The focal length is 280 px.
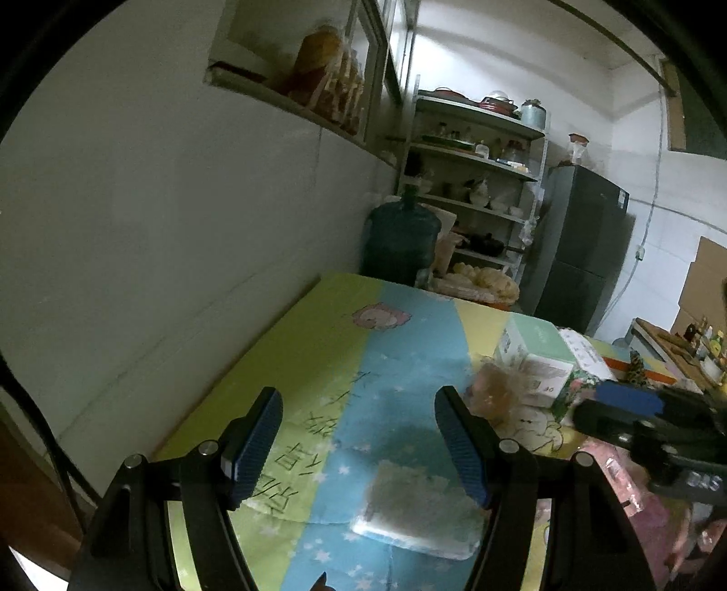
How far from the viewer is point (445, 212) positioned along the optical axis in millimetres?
1240

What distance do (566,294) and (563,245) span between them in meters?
0.381

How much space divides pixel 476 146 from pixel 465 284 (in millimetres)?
1325

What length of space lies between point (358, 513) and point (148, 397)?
6.44 inches

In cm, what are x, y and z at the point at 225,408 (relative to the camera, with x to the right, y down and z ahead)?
(-11.6, 7.7, 21.1)

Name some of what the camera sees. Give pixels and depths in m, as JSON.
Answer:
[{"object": "flat white soft pack", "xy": [420, 516], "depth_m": 0.128}]

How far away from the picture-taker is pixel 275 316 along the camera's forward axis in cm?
36.1

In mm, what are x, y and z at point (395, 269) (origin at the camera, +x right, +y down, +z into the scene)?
(133, -180, 1024)

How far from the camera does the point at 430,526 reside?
12.2 cm

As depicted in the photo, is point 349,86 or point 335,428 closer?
point 335,428

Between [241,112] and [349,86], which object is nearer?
[241,112]

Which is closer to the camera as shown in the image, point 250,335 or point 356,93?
point 250,335

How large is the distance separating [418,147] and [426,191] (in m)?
0.325

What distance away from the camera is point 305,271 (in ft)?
1.448

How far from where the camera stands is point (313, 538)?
0.131 metres

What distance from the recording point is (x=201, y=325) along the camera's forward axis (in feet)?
0.692

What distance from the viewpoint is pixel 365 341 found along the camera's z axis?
0.332 meters

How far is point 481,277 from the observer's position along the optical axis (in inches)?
50.17
